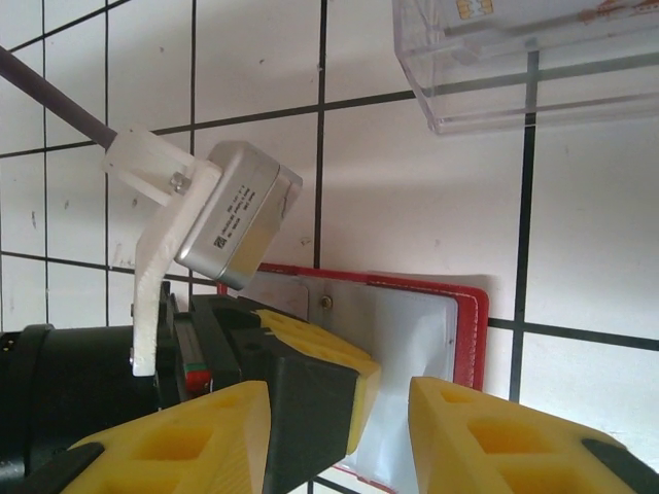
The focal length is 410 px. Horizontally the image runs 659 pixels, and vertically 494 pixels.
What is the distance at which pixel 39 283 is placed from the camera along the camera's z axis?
384mm

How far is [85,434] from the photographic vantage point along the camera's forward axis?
121mm

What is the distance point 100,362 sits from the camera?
0.430 ft

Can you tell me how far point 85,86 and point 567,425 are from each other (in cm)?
39.0

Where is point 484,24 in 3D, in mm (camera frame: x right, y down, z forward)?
(64, -94, 167)

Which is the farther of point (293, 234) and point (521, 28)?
point (293, 234)

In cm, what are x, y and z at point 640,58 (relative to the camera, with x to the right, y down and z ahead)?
(10.9, -6.8, 14.1)

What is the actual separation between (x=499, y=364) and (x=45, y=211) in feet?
1.316

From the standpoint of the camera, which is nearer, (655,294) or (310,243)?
(655,294)

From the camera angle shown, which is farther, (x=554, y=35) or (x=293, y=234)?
(x=293, y=234)

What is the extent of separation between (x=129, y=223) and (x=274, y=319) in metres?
0.181

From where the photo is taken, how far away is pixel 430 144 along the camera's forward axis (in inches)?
7.17

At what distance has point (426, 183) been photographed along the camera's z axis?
0.603 feet

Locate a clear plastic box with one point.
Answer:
(515, 51)

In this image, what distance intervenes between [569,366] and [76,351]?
0.178 m

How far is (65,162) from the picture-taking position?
0.351 m

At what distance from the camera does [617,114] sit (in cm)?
14.5

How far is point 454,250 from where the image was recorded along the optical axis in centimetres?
17.8
